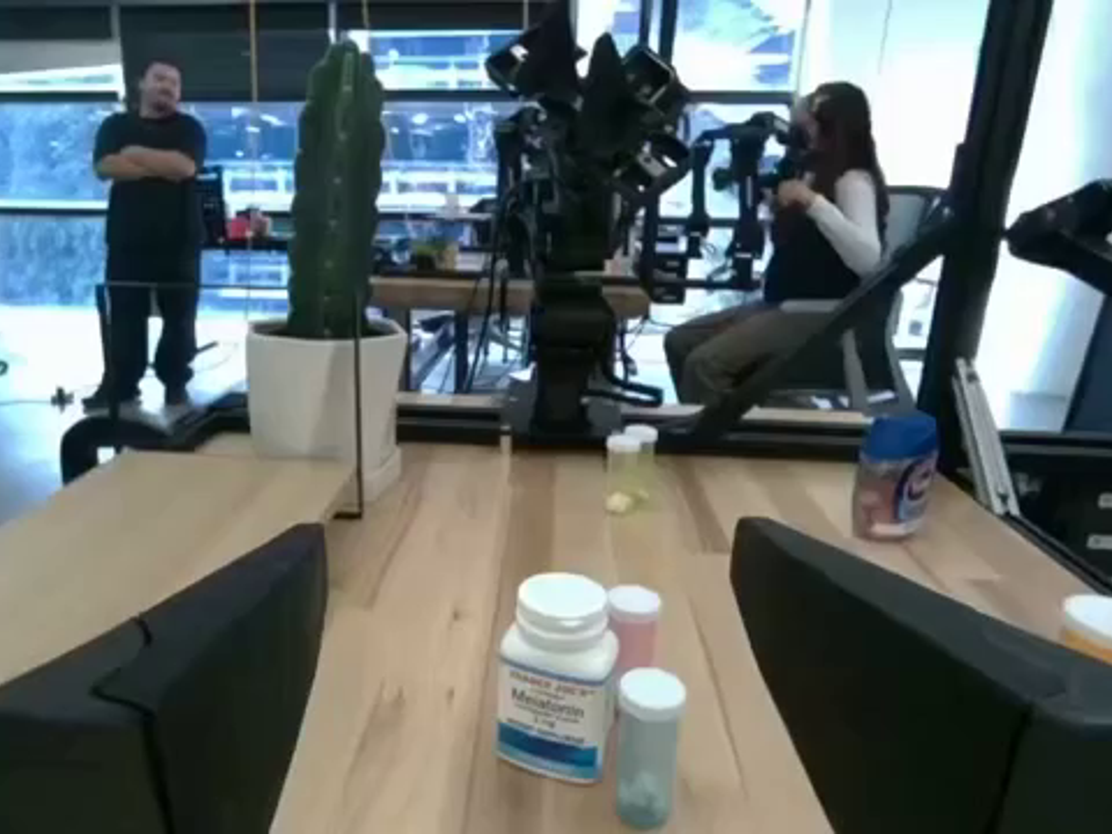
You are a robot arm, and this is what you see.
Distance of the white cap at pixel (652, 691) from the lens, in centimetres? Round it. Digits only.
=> 30
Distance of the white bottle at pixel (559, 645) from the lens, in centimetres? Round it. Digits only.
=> 31
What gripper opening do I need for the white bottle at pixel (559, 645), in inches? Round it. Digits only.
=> 2
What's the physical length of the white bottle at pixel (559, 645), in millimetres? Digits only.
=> 89
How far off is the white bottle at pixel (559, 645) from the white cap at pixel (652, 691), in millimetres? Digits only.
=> 41
